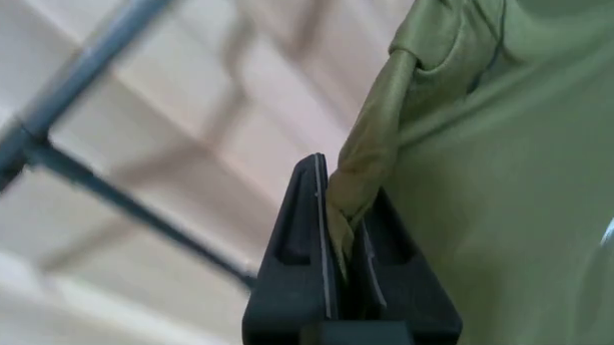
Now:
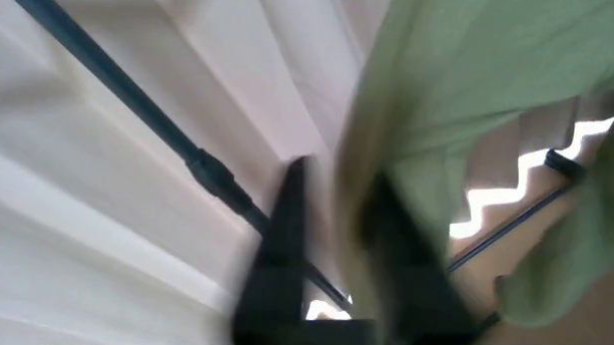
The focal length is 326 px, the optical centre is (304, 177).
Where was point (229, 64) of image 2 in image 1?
[261, 177]
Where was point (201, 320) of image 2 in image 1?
out of view
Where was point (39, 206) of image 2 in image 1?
[122, 319]
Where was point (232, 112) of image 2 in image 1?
[268, 213]
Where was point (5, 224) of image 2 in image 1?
[97, 335]
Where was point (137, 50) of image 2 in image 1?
[187, 187]
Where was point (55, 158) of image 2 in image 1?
[132, 280]
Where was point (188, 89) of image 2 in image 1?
[230, 205]
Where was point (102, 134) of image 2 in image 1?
[166, 254]
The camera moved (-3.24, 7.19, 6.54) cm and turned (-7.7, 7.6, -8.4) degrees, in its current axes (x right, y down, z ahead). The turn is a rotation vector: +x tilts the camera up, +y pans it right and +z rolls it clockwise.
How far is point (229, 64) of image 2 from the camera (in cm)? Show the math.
In image 1: (261, 177)
Lens distortion: small
Without the rotation = (261, 177) rotated by (7.7, -7.6, 8.4) degrees = (219, 123)
Parallax in y = 123 − 64 = 59 px
Pixels from centre = 123 − 177 = -54 px
Depth = (focal length × move down − pixels from centre × move ahead) / parallax = (326 × 7.19 − (-54) × 6.54) / 59 = (2343.94 − (-353.16)) / 59 = 2697.1 / 59 = 45.7 cm
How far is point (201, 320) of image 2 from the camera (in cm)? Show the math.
In image 1: out of view, so can't triangulate
Depth by eye ≈ 73.8 cm
